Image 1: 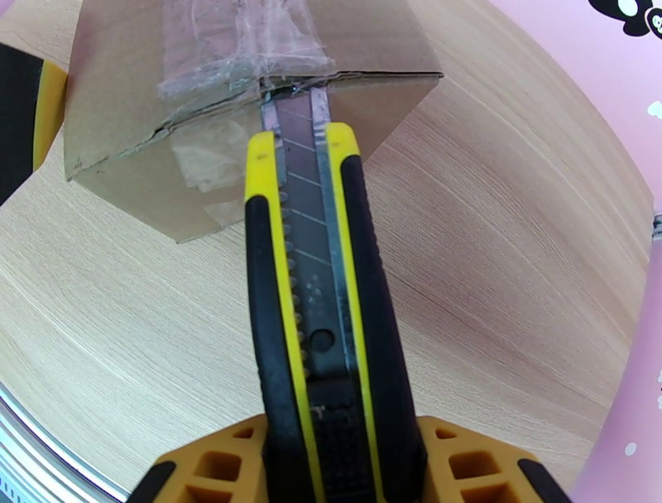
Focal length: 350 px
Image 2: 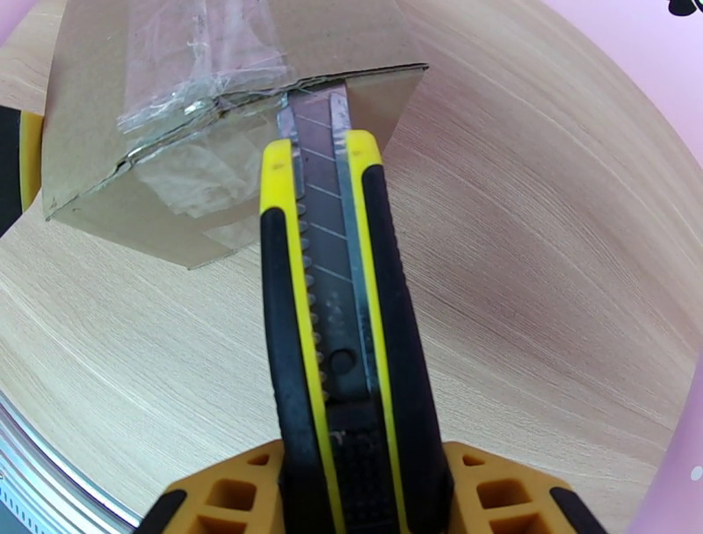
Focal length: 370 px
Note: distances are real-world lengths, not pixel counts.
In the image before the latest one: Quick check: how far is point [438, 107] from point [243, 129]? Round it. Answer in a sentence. That's roughly 26 cm.
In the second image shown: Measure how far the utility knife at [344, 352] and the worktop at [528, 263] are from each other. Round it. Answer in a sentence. The distance is about 25 cm.
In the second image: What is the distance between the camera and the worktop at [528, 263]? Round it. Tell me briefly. Looks like 28 cm.
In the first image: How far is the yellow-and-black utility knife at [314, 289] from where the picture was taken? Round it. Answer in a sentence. That's 8 cm.
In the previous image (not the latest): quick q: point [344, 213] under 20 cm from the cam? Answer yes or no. Yes
